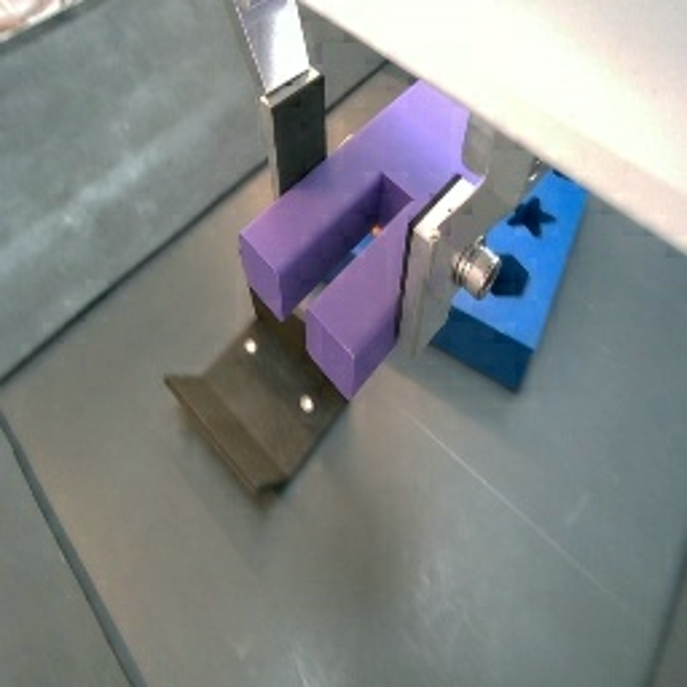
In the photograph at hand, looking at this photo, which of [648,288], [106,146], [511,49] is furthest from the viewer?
[106,146]

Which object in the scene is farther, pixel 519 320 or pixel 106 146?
pixel 106 146

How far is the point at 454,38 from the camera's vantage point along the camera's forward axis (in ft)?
0.229

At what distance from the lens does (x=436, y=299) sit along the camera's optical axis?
0.384 ft

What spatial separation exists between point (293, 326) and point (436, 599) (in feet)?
0.640

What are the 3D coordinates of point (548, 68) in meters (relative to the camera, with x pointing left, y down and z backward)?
(-0.031, -0.030, -0.061)

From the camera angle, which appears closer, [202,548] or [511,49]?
[511,49]

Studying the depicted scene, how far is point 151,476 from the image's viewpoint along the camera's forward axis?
356mm

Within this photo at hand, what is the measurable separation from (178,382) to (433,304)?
0.958 feet

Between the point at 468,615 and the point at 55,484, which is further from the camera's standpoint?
the point at 55,484

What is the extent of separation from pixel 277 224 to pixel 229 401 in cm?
25.9

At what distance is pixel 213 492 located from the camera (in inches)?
13.61

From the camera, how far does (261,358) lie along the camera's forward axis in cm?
39.7

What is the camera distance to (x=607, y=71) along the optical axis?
57 millimetres

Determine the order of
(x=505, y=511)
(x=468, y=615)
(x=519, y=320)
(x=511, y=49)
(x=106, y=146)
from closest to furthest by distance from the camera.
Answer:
1. (x=511, y=49)
2. (x=468, y=615)
3. (x=505, y=511)
4. (x=519, y=320)
5. (x=106, y=146)

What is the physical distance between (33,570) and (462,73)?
36.9 centimetres

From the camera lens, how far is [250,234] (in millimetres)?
138

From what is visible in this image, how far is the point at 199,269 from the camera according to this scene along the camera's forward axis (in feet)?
1.544

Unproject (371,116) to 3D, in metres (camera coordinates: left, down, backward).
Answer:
(-0.051, -0.241, -0.591)

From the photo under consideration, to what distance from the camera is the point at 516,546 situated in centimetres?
30.8

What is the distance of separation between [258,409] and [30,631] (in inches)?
7.55

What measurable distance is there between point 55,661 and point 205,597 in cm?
9.4

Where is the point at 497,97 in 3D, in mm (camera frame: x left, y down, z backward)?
(-26, -30, -68)
